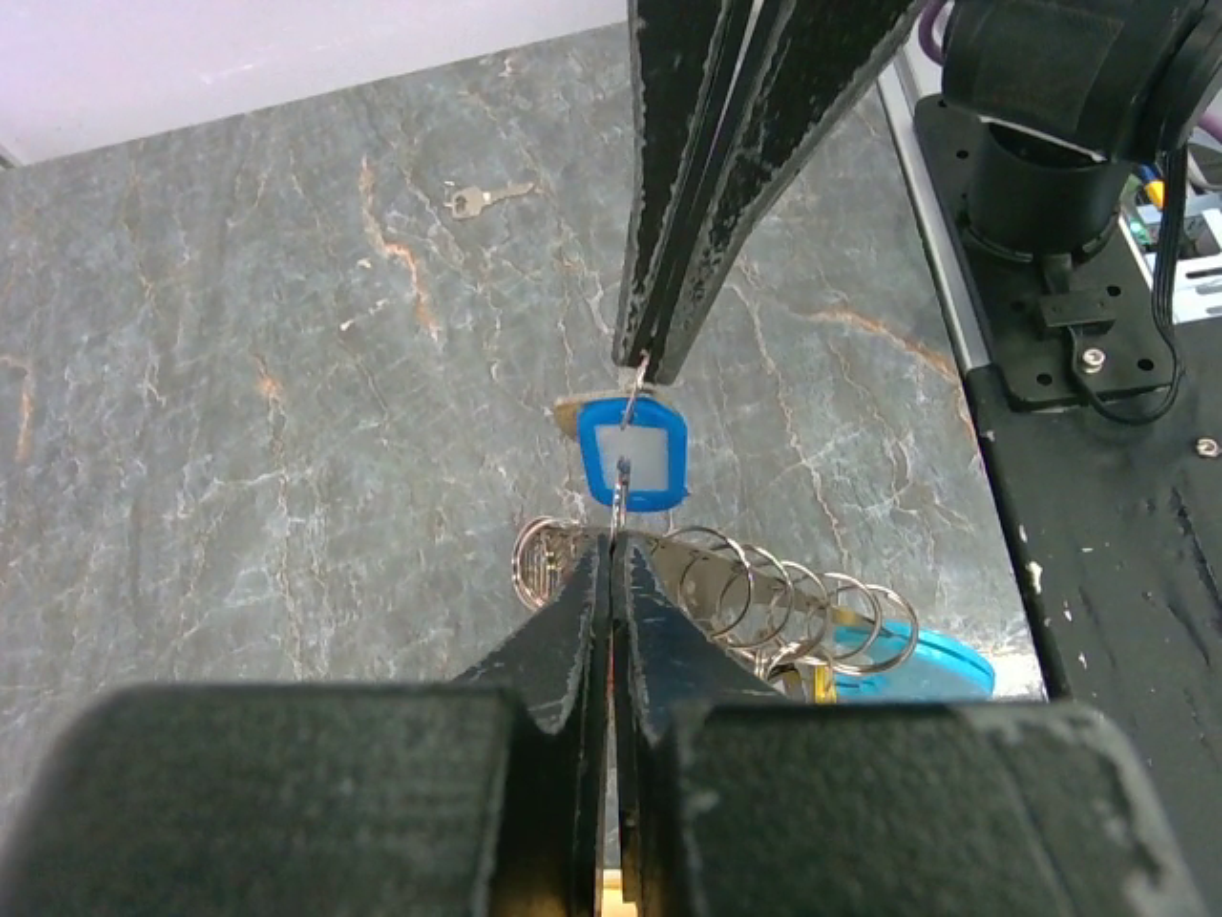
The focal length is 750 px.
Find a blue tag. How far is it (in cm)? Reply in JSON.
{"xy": [652, 440], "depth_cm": 15.1}
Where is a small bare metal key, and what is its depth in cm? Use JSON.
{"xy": [472, 199], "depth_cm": 46.6}
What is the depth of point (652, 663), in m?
0.086
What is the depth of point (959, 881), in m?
0.029
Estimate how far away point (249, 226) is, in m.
0.505
